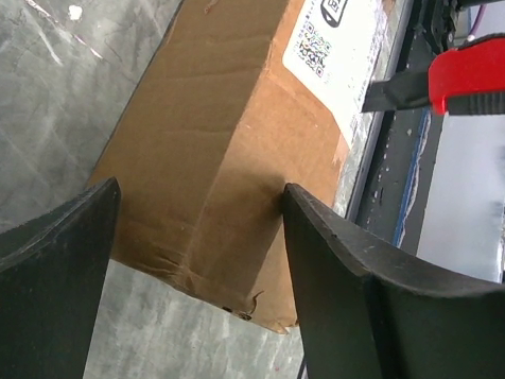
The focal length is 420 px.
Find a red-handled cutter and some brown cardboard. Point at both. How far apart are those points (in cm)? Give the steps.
Red-handled cutter: at (503, 73), depth ≈ 15.7 cm
Brown cardboard: at (220, 126), depth ≈ 14.0 cm
Offset in the image plane ≈ 11.1 cm
Depth offset = 15.7 - 14.0 = 1.7 cm
Straight-line distance = √(offset in the image plane² + depth offset²) = √(11.1² + 1.7²) = 11.2 cm
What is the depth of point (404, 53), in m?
0.419
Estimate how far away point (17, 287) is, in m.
0.076
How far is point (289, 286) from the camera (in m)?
0.150
